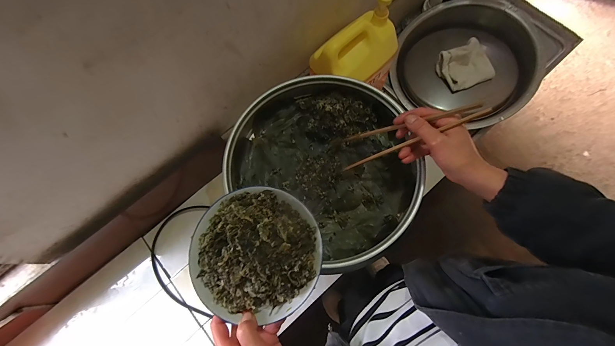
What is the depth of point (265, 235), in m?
0.326
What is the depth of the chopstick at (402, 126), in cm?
42.2
